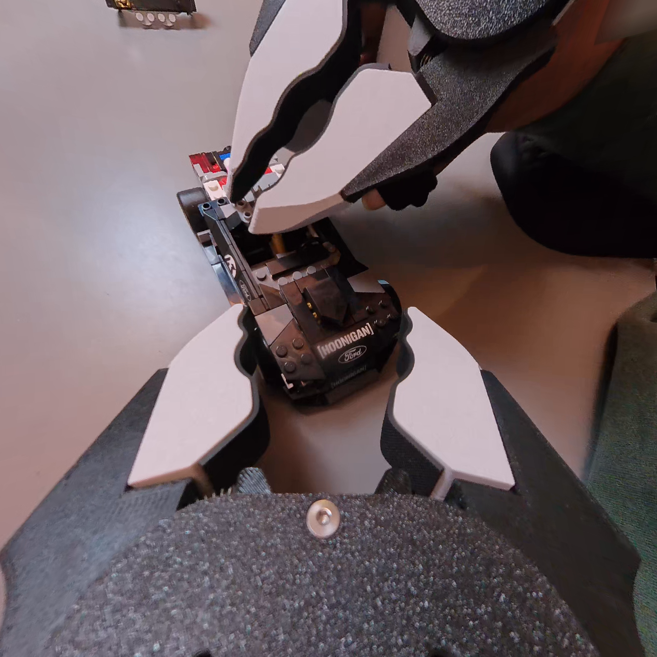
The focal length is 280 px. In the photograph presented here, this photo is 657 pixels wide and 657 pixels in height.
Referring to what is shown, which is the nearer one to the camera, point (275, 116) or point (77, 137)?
point (275, 116)

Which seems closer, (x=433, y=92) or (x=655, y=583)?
(x=433, y=92)

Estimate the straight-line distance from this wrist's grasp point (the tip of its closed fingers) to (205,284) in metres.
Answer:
0.072

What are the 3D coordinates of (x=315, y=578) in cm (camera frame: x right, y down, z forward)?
(-0.2, 3.8, 4.2)

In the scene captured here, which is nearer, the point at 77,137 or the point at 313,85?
the point at 313,85

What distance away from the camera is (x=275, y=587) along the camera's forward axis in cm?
4.1

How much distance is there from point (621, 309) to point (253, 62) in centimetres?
27.7

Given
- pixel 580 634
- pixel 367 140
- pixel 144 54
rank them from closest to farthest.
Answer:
pixel 580 634, pixel 367 140, pixel 144 54

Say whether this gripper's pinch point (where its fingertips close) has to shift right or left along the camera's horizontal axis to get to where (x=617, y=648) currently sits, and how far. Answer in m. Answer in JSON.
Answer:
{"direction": "right", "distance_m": 0.042}

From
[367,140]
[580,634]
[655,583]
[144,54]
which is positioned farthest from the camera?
[144,54]

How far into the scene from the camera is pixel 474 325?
6.97 inches

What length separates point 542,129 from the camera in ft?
0.554

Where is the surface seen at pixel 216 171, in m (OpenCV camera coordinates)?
(-0.066, -0.092, 0.161)

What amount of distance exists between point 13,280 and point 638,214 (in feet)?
1.354

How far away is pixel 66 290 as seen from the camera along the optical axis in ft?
0.472

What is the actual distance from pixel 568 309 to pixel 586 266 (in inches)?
1.93

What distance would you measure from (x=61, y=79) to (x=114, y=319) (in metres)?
0.193

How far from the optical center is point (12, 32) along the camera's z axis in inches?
7.91

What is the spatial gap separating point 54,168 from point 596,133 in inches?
12.72

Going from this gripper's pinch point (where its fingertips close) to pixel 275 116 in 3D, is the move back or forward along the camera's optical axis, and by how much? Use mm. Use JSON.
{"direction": "back", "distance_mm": 32}

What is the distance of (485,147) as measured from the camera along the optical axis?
0.245m

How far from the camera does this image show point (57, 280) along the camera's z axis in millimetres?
145

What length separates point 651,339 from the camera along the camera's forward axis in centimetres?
16.3

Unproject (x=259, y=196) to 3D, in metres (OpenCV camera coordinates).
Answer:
(-0.031, -0.059, 0.124)

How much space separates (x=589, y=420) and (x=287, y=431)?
7.10 inches

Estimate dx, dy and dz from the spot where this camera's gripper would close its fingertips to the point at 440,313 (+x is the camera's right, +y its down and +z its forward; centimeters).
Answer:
(7.2, 0.0, 3.3)

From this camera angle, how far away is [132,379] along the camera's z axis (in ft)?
0.441
